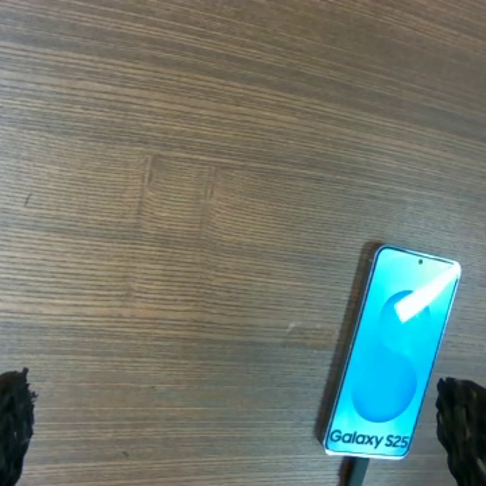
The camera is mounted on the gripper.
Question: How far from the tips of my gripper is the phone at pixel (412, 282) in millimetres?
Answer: From the end effector fingertips to the phone at pixel (412, 282) it is 231 mm.

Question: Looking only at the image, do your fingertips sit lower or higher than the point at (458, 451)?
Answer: In the image, the fingertips appear higher than the point at (458, 451).

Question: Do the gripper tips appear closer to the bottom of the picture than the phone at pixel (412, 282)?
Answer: Yes.

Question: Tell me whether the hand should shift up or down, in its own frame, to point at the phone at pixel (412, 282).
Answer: In the tool frame, the vertical direction toward the phone at pixel (412, 282) is down.

